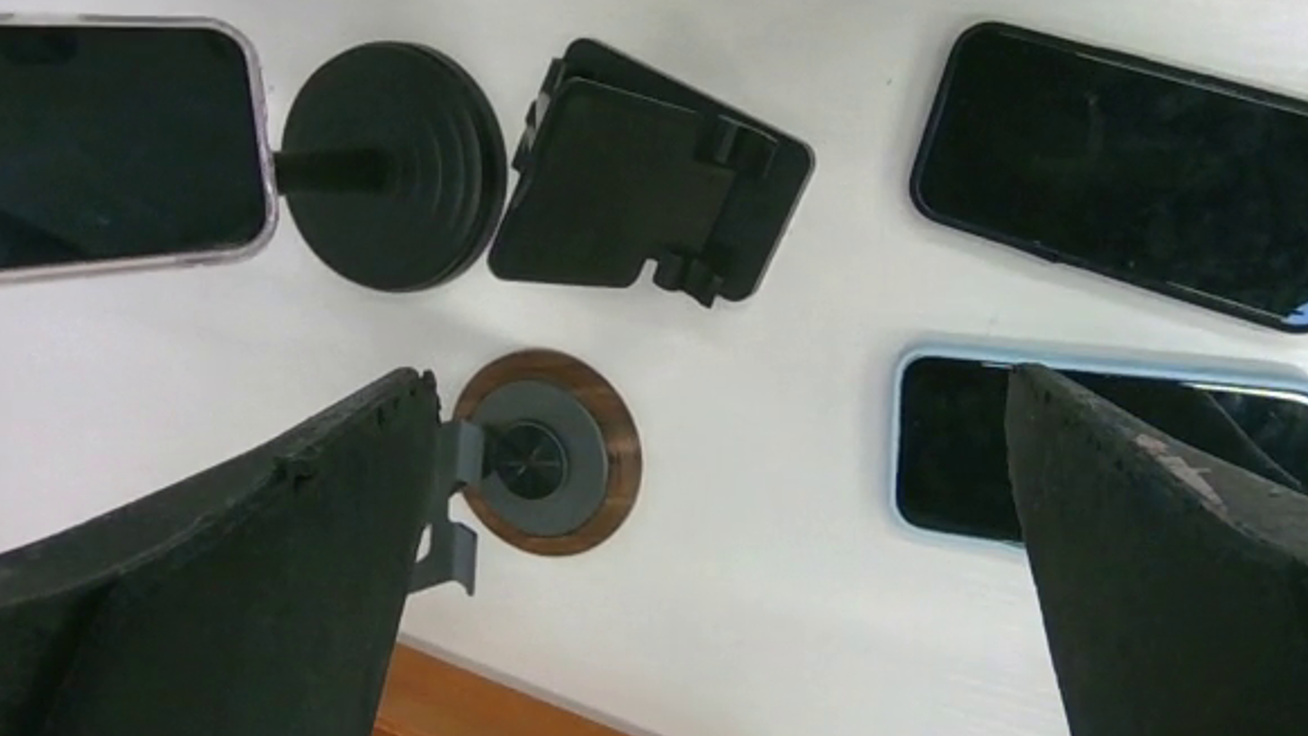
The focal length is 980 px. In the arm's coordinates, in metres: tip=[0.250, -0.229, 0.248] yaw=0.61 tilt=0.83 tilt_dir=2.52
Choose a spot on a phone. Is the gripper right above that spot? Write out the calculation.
Phone: pixel (1169, 178)
Where the gripper would land: (939, 242)
Error right in the image ≈ 0.080 m
Error up in the image ≈ 0.025 m
Image right, in the arm's axes = (cos(yaw), sin(yaw)) = (cos(0.61), sin(0.61)) = (0.820, 0.573)
Image up, in the arm's axes = (-sin(yaw), cos(yaw)) = (-0.573, 0.820)
Move = error right × image right + error up × image up = 0.080 × (0.820, 0.573) + 0.025 × (-0.573, 0.820) = (0.051, 0.066) m
Target = tip + move = (0.250, -0.229) + (0.051, 0.066) = (0.301, -0.163) m
Distance to move = √(0.051² + 0.066²) = 0.083 m
Lined up (within 0.02 m)? 0.083 ≥ 0.02, so no
